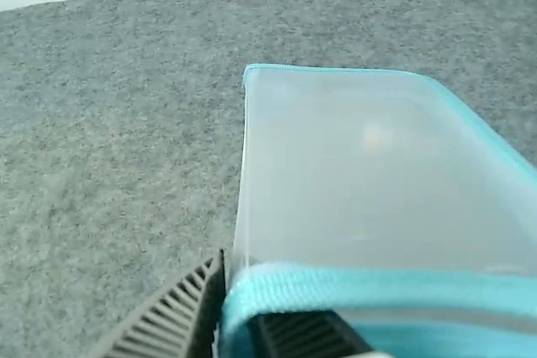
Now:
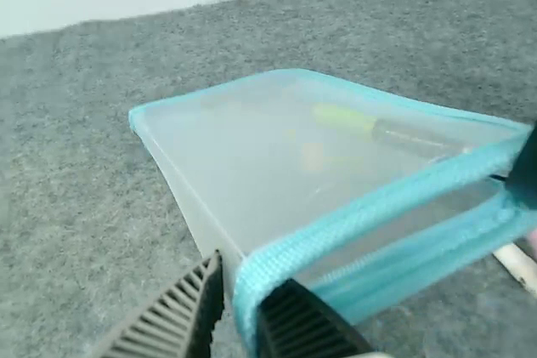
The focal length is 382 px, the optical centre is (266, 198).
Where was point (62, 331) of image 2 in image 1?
[125, 289]
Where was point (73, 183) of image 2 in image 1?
[133, 149]
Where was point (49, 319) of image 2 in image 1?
[113, 277]
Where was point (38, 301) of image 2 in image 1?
[103, 260]
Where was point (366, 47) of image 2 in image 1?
[430, 23]
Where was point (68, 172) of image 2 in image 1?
[128, 138]
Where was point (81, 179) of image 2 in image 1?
[141, 146]
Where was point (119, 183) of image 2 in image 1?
[176, 152]
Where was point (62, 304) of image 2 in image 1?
[125, 265]
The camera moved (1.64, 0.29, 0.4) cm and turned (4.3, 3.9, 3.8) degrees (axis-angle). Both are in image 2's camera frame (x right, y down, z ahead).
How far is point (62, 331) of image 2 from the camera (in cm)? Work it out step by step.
Match in image 1: (125, 289)
Lens distortion: small
With the camera's turn undone = (125, 289) rotated by (-4.3, -3.9, -3.8) degrees = (99, 334)
Disparity in x = 99 - 62 = 37 px
Pixels from centre = 99 - 266 = -167 px
Depth = (focal length * move right - pixels from centre * move ahead) / disparity = (382 * 1.64 - (-167) * 0.4) / 37 = (626.48 - (-66.8)) / 37 = 693.28 / 37 = 18.7 cm
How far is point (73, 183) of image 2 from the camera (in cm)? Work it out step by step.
Match in image 1: (133, 149)
Lens distortion: small
With the camera's turn undone = (133, 149) rotated by (-4.3, -3.9, -3.8) degrees = (102, 187)
Disparity in x = 102 - 73 = 29 px
Pixels from centre = 102 - 266 = -164 px
Depth = (focal length * move right - pixels from centre * move ahead) / disparity = (382 * 1.64 - (-164) * 0.4) / 29 = (626.48 - (-65.6)) / 29 = 692.08 / 29 = 23.9 cm
